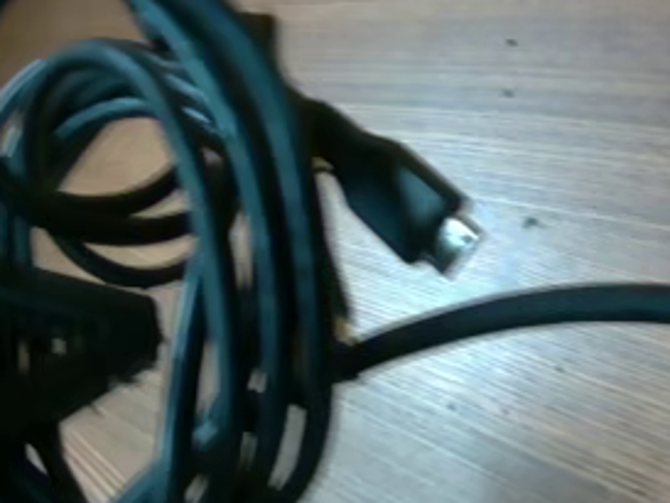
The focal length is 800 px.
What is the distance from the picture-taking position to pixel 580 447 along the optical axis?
1.076 feet

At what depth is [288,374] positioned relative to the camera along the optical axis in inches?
5.10

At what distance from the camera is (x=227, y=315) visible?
127 millimetres

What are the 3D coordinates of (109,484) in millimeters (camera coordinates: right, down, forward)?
(-141, 146, 479)

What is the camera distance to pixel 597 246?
1.170 ft

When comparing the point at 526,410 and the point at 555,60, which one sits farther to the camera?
the point at 555,60

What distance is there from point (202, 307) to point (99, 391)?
0.08 m

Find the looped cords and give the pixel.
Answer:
[209, 303]

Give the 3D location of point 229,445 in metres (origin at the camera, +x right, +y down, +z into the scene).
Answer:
(-0.018, 0.032, 0.130)

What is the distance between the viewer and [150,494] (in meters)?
0.13

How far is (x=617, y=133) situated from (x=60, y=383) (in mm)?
279

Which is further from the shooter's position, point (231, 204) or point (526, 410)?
point (526, 410)

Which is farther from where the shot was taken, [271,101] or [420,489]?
[420,489]

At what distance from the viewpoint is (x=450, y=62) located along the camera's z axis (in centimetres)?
44.2

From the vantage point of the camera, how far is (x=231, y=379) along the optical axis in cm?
12.7

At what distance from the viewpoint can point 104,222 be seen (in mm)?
173

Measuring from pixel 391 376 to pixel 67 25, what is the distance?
1.647 feet
